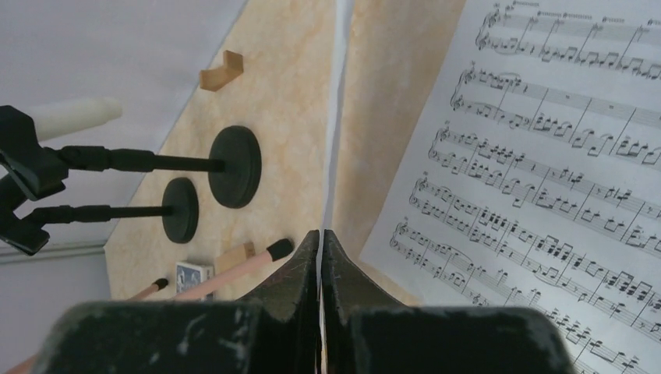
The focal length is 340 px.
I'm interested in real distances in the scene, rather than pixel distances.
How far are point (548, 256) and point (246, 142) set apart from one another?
33.0 cm

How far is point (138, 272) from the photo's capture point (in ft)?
2.30

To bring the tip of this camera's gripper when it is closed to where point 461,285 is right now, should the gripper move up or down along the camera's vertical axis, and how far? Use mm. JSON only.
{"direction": "down", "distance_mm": 50}

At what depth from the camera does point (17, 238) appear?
1.292 feet

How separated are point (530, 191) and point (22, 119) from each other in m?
0.41

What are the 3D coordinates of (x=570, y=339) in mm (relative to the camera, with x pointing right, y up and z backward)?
(144, -90, -200)

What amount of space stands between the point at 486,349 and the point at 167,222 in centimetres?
60.4

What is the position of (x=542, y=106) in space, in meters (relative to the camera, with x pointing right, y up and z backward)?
(0.135, 0.053, -0.213)

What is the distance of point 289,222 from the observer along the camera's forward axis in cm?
37.9

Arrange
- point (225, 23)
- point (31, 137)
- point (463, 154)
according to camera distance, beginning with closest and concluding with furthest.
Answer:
point (463, 154)
point (31, 137)
point (225, 23)

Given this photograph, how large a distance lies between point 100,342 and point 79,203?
2.885 feet

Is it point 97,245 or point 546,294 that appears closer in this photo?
point 546,294

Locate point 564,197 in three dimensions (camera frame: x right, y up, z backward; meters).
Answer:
(0.143, -0.005, -0.204)

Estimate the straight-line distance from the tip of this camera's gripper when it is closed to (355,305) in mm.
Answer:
79

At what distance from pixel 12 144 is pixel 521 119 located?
1.317ft

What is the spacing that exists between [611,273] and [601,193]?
0.05 metres

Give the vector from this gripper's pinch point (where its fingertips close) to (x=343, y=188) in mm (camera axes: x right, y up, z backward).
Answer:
(16, 22, -177)

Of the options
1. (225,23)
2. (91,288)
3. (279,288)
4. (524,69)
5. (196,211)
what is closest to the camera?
(279,288)

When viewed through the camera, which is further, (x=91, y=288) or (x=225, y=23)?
(x=91, y=288)

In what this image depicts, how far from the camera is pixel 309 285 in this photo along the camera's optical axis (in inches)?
3.43

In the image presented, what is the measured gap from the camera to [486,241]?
0.768 ft

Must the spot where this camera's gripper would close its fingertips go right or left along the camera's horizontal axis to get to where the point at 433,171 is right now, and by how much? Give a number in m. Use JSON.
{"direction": "right", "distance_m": 0.084}

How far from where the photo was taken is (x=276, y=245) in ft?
1.19

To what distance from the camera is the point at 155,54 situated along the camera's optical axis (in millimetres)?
503

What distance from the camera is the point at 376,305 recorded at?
2.84 inches

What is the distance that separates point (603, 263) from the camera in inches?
7.51

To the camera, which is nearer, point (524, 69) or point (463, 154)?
point (524, 69)
